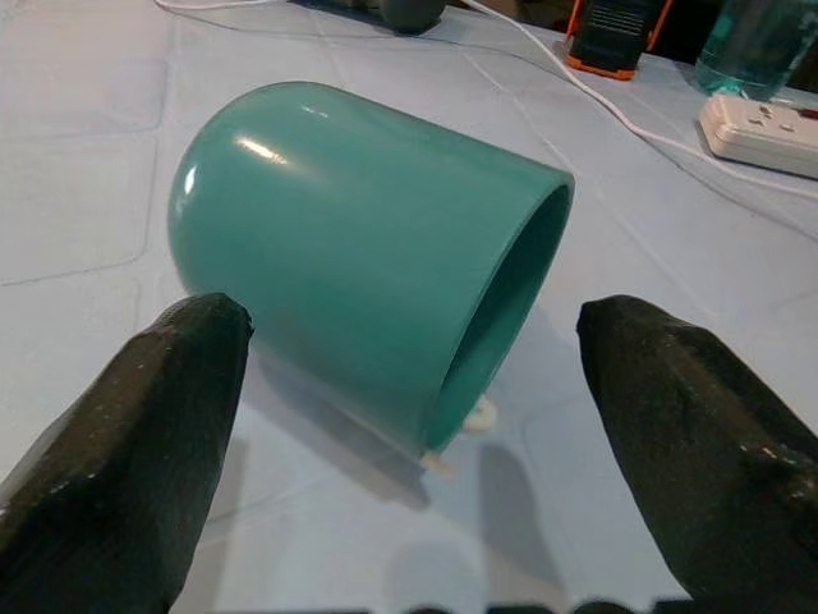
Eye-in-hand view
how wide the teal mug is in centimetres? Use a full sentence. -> The width of the teal mug is 6.8 centimeters.
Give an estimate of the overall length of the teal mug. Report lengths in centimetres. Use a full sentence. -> End to end, the teal mug spans about 10.7 centimeters.
